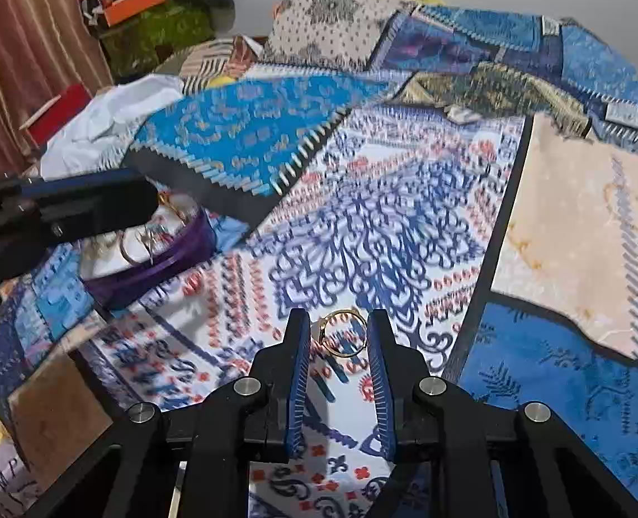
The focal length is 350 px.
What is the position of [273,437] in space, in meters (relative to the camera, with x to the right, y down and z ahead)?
(-0.010, 0.039, 0.067)

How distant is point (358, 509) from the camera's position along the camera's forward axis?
8.8 cm

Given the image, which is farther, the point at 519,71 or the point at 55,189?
the point at 519,71

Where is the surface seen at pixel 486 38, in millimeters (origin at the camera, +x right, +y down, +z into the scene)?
(323, -423, 511)

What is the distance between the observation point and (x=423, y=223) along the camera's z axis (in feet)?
0.561

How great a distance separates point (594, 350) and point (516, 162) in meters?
0.133

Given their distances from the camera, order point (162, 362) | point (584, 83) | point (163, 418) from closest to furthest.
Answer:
point (163, 418)
point (162, 362)
point (584, 83)

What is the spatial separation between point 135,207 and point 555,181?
24.8 cm

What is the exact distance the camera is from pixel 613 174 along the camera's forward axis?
0.691 feet

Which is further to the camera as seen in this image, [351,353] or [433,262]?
[433,262]

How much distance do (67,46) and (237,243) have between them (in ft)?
6.056

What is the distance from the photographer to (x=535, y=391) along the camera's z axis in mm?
110

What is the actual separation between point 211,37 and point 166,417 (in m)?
1.950

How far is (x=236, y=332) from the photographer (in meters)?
0.152

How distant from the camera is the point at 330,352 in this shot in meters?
0.141

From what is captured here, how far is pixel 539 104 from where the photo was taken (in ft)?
1.075

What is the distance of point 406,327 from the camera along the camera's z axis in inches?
5.56

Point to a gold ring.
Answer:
[340, 333]
